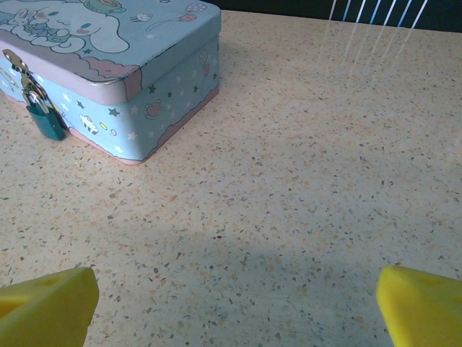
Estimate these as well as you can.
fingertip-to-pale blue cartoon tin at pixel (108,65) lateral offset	7.6 cm to the left
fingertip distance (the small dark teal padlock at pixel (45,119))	20.3 cm
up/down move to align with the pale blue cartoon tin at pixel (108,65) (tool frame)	5.7 cm up
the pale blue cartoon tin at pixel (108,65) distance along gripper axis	11.2 cm
